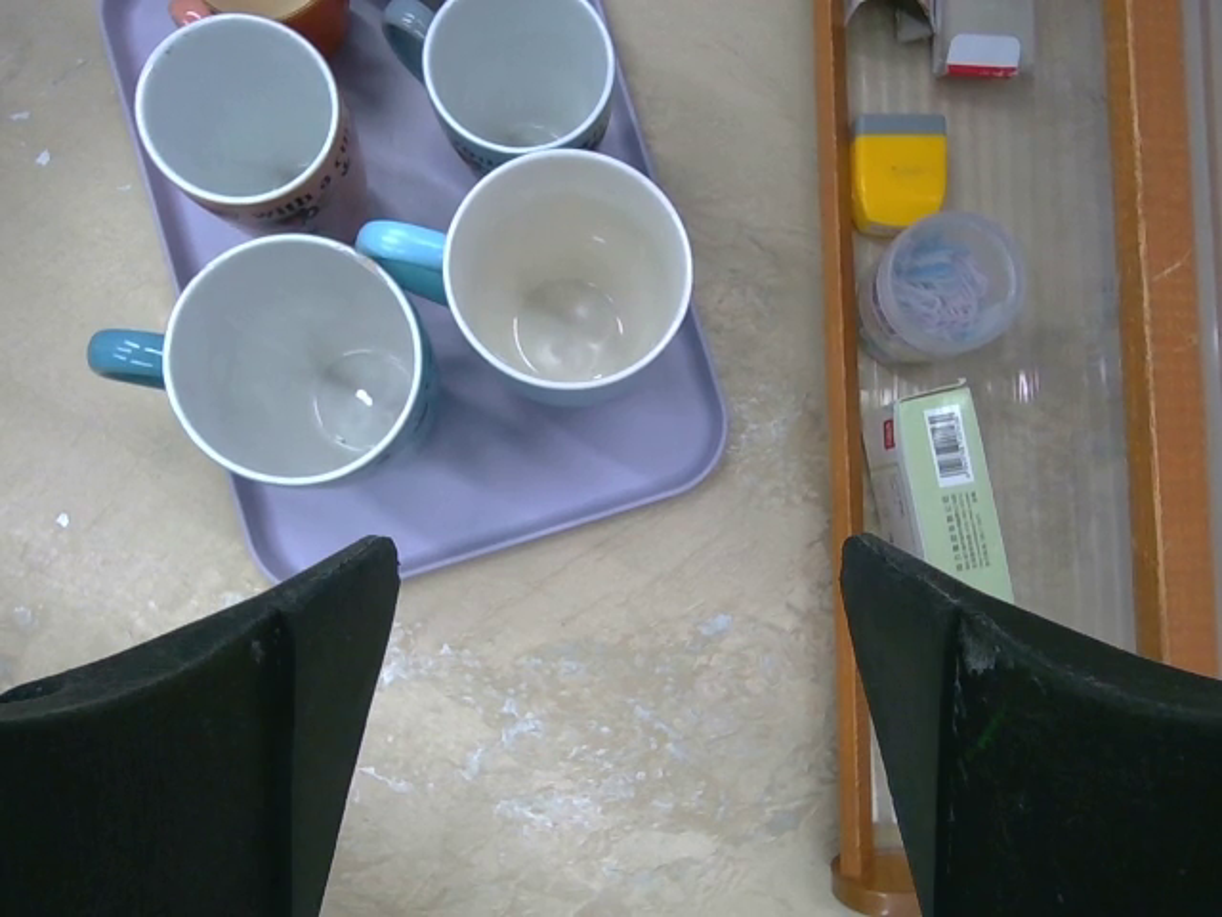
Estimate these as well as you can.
longest extent of the teal handle at (125,354)	3 centimeters
